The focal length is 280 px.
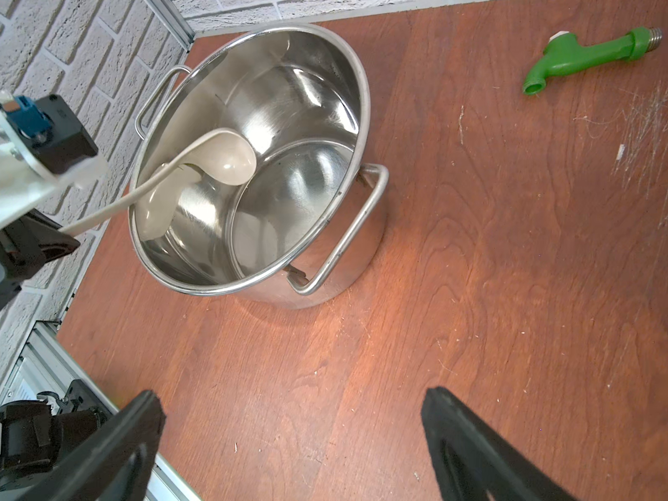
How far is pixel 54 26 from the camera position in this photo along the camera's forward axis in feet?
1.464

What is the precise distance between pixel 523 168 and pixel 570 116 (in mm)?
70

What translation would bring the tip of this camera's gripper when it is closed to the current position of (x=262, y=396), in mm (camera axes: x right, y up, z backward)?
(-79, -123, -255)

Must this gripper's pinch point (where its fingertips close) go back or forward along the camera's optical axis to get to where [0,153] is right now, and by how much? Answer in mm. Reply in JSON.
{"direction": "forward", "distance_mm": 42}

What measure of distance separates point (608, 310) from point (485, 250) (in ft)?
0.339

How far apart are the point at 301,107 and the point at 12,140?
301 millimetres

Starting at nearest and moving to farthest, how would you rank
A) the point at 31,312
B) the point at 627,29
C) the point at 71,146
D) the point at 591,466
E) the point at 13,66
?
the point at 71,146 → the point at 591,466 → the point at 627,29 → the point at 13,66 → the point at 31,312

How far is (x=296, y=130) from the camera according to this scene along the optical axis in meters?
0.398

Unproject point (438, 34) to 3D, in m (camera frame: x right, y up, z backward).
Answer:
(0.147, 0.292, -0.427)

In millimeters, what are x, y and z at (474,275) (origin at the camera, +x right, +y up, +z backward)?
(147, -24, -324)

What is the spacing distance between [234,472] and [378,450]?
0.181 meters

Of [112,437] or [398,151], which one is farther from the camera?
[398,151]

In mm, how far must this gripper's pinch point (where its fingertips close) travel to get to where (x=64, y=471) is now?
62

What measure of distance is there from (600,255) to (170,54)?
87.6 centimetres

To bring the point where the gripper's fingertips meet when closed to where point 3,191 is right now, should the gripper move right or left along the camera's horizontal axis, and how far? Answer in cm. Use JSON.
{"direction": "left", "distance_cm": 18.5}

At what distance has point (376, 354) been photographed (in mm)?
328

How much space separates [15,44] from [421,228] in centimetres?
72.5

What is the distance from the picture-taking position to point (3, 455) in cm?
28.2

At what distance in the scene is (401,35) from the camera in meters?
0.446

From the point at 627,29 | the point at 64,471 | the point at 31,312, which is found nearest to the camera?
the point at 64,471

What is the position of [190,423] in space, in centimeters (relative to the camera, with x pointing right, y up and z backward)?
(-19.9, -22.3, -36.6)

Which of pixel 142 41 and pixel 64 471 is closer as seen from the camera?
pixel 64 471

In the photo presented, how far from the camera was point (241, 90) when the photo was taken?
362 millimetres

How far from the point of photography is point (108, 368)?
0.430 m

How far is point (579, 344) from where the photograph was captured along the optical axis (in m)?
0.287

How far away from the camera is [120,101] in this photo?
0.573m

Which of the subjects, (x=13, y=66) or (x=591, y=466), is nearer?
(x=591, y=466)
